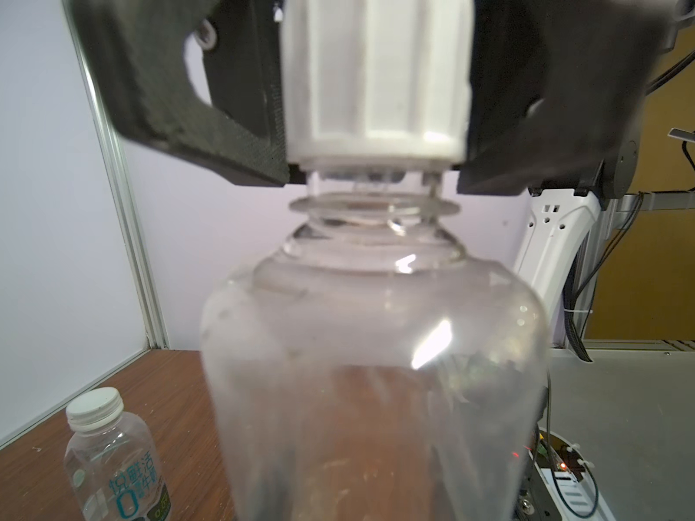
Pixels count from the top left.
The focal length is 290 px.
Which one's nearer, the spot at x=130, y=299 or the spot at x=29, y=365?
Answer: The spot at x=29, y=365.
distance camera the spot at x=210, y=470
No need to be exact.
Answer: About 38 centimetres.
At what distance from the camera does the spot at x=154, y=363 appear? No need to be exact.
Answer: About 66 centimetres.
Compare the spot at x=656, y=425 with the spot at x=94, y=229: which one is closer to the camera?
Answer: The spot at x=656, y=425.
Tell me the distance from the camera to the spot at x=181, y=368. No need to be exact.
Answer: About 63 centimetres.
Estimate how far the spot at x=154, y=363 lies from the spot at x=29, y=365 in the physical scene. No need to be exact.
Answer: About 20 centimetres.
